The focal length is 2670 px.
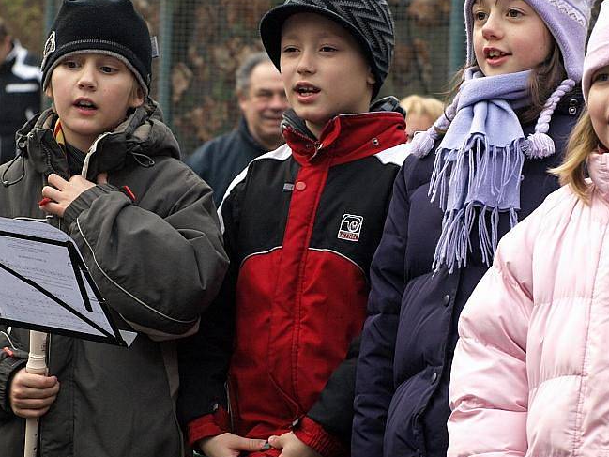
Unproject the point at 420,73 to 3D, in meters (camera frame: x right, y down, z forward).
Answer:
(0.64, -0.86, 14.77)

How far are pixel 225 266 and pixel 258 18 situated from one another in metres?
8.74

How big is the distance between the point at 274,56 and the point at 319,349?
4.17 feet

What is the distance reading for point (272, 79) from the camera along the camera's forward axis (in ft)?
46.6

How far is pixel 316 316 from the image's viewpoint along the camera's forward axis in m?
7.26

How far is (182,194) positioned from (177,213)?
0.51 feet

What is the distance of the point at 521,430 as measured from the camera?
592 centimetres

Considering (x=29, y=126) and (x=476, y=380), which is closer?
(x=476, y=380)

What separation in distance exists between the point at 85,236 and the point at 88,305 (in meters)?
0.57

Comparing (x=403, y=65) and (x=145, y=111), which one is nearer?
(x=145, y=111)

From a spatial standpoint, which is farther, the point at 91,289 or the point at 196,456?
the point at 196,456

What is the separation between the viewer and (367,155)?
25.1ft

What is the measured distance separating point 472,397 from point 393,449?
571mm

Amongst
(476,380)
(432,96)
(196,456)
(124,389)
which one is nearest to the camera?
(476,380)

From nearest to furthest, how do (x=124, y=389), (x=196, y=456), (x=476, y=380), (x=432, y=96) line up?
(x=476, y=380) → (x=124, y=389) → (x=196, y=456) → (x=432, y=96)

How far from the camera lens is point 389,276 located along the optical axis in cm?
699

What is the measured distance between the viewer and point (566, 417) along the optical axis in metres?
5.62

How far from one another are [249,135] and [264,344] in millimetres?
7097

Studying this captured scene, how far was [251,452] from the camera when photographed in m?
7.37

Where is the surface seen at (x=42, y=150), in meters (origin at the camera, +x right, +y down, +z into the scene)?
(-0.74, -0.22, 7.57)

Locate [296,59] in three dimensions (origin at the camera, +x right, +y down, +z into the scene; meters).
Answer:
(-0.02, -0.49, 7.74)

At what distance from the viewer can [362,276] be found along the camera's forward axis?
736cm

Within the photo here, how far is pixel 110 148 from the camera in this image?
7520 millimetres
